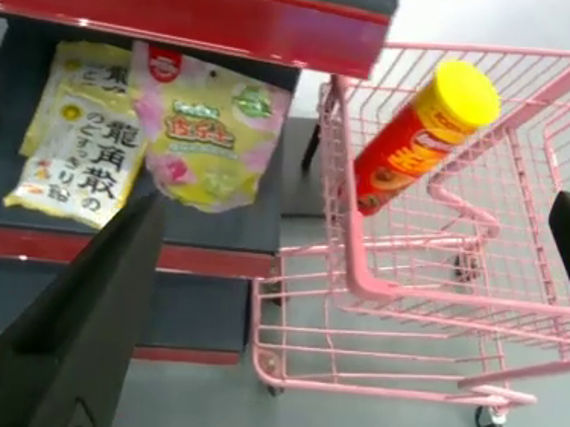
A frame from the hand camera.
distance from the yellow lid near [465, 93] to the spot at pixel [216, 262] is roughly 38.2 centimetres
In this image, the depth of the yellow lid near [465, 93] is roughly 44.4 centimetres.
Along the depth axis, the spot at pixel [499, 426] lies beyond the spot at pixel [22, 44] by 37.4 centimetres.
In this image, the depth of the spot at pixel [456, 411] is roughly 115.2 centimetres.
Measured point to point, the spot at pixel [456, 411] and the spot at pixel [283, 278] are 53.0 centimetres apart.
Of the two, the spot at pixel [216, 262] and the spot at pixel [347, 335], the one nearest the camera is the spot at pixel [216, 262].
